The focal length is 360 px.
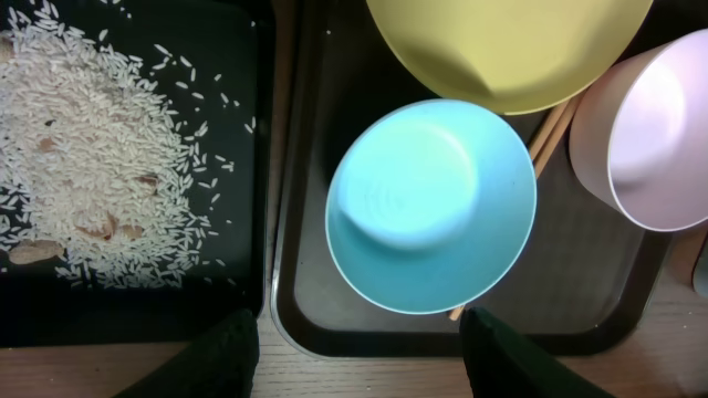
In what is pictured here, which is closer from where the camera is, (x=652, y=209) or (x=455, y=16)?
(x=455, y=16)

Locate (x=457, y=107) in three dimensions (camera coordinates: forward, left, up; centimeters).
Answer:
(18.6, -5.2, 4.8)

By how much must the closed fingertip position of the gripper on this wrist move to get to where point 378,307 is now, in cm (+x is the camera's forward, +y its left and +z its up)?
(16.1, -1.7, -4.4)

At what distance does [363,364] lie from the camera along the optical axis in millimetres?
270

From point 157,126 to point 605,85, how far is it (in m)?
0.264

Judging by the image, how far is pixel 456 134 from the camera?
218mm

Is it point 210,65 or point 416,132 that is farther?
point 416,132

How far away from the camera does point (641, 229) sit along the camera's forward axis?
0.930 feet

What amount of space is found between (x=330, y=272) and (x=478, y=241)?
99 millimetres

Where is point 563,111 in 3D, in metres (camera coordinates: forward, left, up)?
(0.241, -0.140, 0.060)

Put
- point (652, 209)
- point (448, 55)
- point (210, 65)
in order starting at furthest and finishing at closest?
point (652, 209) → point (448, 55) → point (210, 65)

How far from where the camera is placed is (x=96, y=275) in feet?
0.693

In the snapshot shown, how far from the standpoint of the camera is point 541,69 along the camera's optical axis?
22.9 cm

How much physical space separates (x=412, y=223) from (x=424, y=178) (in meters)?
0.032

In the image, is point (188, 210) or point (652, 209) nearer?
point (188, 210)

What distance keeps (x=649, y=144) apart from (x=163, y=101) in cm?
32.7

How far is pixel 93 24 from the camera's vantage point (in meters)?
0.178

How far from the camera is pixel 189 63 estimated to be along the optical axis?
191 millimetres

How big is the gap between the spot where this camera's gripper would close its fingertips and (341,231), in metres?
0.125

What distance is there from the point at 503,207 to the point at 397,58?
108 mm

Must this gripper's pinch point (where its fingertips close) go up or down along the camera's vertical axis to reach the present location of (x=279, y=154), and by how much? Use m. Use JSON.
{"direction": "up", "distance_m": 0.061}

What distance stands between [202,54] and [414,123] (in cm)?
12.3

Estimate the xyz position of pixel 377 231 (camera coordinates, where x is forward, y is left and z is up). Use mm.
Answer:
(238, -14, -21)

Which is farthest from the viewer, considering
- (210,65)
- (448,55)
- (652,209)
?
(652,209)

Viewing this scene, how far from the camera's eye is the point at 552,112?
0.239m

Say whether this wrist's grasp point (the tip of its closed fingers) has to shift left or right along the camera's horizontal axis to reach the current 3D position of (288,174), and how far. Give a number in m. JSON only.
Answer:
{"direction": "left", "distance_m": 0.040}

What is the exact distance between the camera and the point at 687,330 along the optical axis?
1.084 ft
